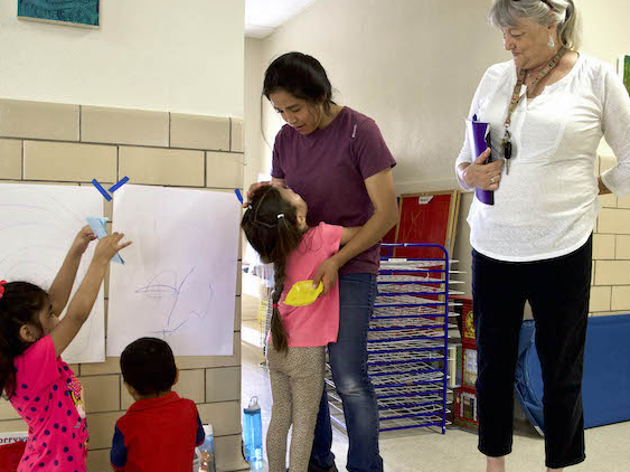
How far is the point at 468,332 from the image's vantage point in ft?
8.34

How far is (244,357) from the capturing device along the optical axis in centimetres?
374

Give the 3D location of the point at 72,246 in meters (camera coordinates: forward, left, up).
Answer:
(1.55, 0.63, -0.03)

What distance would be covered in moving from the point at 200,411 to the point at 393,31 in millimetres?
2583

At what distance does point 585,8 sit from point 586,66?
1351 millimetres

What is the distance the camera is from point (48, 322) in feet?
4.54

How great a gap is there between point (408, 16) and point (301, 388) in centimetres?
250

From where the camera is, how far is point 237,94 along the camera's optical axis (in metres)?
1.89

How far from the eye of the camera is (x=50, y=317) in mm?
1422

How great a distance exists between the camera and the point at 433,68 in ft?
10.3

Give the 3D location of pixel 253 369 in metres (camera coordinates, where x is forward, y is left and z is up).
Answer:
(3.36, 0.35, -0.75)

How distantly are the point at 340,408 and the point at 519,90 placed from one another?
5.29 ft

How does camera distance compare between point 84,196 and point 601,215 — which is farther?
point 601,215

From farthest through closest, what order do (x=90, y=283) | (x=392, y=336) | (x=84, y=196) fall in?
(x=392, y=336) > (x=84, y=196) > (x=90, y=283)

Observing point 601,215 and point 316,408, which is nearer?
point 316,408

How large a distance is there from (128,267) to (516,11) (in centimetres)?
124

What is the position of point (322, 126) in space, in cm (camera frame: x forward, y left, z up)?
(165, -2, 30)

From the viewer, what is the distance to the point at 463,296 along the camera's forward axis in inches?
105

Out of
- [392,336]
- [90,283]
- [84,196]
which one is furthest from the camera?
[392,336]

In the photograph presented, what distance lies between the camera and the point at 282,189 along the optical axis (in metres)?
1.61

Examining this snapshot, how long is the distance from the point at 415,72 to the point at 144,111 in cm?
193

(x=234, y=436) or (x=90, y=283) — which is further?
(x=234, y=436)

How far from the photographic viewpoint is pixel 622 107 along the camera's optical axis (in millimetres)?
1453
